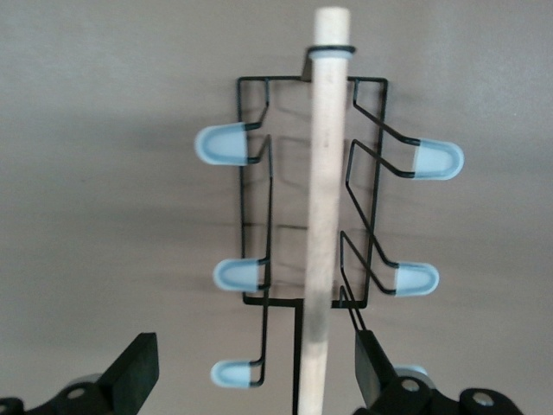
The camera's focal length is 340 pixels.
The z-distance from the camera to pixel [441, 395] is 106 mm.
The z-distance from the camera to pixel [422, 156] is 165 mm.
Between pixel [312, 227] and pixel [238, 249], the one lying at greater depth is pixel [238, 249].
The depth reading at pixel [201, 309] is 372 mm.
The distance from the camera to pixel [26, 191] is 339 mm.
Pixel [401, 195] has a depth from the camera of 322 mm.
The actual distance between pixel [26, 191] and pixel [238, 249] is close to 224 mm.
